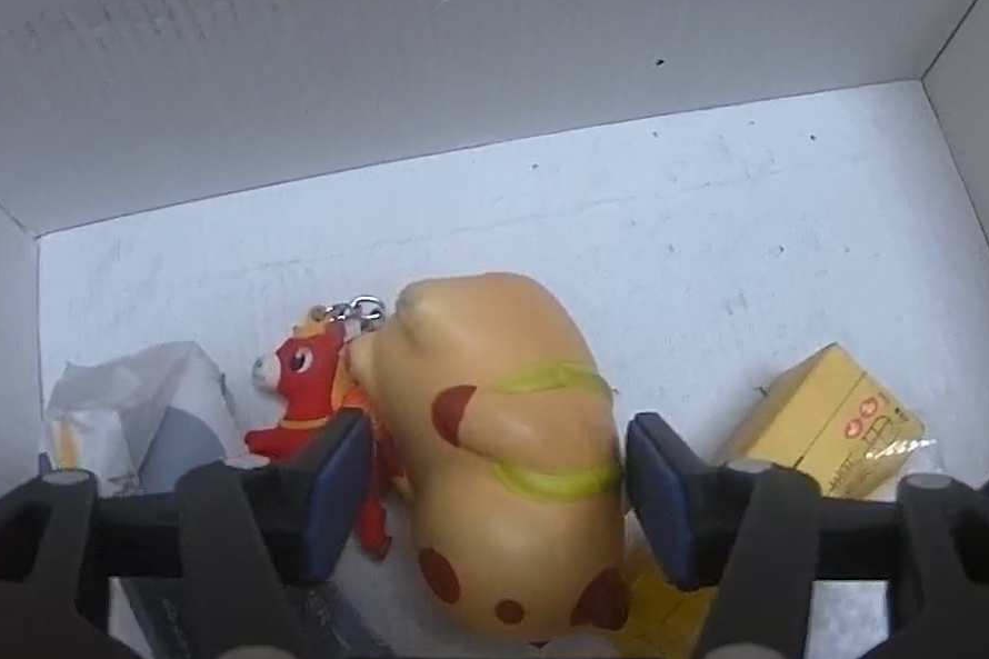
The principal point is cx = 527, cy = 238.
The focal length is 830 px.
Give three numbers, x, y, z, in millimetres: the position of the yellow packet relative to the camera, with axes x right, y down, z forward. (70, 40, 162)
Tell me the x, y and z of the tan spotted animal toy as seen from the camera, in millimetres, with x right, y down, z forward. (1, 37, 136)
